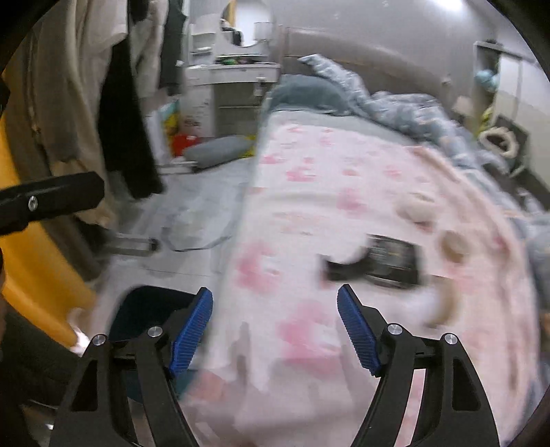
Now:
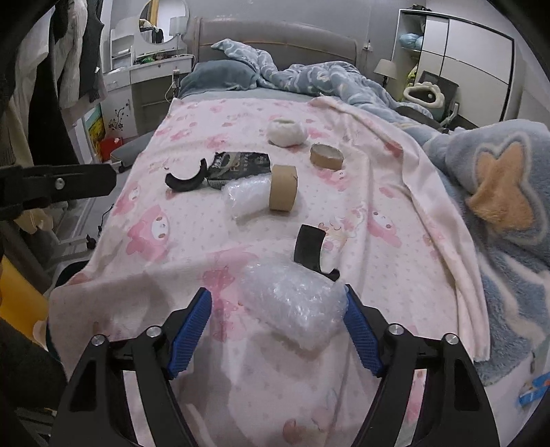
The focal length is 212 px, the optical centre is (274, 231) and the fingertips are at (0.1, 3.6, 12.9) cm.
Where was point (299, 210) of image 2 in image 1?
[451, 321]
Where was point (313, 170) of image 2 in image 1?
[444, 264]
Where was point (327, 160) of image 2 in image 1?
[457, 256]
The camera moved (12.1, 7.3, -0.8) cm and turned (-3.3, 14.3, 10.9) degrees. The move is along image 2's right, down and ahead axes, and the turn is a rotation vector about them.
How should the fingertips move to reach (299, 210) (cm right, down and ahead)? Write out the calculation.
In image 1: (451, 321)
Lens distortion: too large to triangulate
Depth ≈ 20.6 cm
Right of the camera = (x - centre x) * depth / focal length = (299 - 274) * 20.6 / 212 = 2.4 cm
Down from the camera = (y - centre y) * depth / focal length = (210 - 231) * 20.6 / 212 = -2.0 cm
Offset = (right, down, depth) - fingertips = (2.4, -2.0, 20.6) - (0.1, 3.6, 12.9) = (2.3, -5.6, 7.7) cm
Would closing now pinch that exact spot? no
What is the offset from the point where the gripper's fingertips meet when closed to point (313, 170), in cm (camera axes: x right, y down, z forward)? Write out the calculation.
In image 1: (444, 264)
Lens distortion: too large to triangulate
Depth ≈ 27.4 cm
Right of the camera ≈ 5.2 cm
Down from the camera ≈ -8.3 cm
Offset = (right, down, depth) - fingertips = (5.2, -8.3, 27.4) - (0.1, 3.6, 12.9) = (5.1, -11.9, 14.5) cm
Would closing now pinch that exact spot? no
